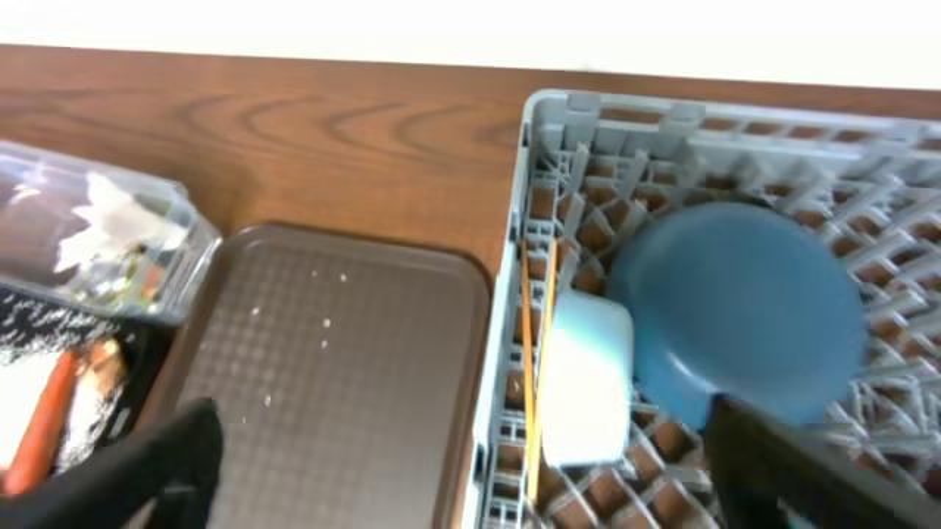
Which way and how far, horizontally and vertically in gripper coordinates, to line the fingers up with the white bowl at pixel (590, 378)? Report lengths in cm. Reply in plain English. The sideways and vertical offset from the gripper's axis to the white bowl at pixel (590, 378) is 7.1 cm right and 10.5 cm down.
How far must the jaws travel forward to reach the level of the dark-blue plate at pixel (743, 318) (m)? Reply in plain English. To be level with the dark-blue plate at pixel (743, 318), the gripper must still advance 0.234 m.
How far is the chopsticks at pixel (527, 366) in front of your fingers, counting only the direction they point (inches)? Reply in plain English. In the gripper's forward direction, the gap from the tips to the chopsticks at pixel (527, 366) measures 11.4 in.
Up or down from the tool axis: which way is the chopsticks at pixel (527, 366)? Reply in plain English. To aim directly at the chopsticks at pixel (527, 366), the end effector must shift, in its own frame, down.
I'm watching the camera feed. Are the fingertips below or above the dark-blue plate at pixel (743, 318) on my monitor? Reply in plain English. The fingertips appear below the dark-blue plate at pixel (743, 318) in the photo.
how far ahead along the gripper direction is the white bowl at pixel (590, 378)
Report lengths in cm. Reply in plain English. The fingertips would come level with the white bowl at pixel (590, 378) after a forward move of 15.2 cm.
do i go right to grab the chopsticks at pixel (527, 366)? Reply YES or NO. YES.
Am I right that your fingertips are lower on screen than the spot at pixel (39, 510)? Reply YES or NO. NO.
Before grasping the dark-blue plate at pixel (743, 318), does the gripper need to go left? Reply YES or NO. NO.
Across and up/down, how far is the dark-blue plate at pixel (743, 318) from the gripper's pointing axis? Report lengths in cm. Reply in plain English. The alignment correction needed for the dark-blue plate at pixel (743, 318) in the gripper's own frame is 20.5 cm right and 11.4 cm down.
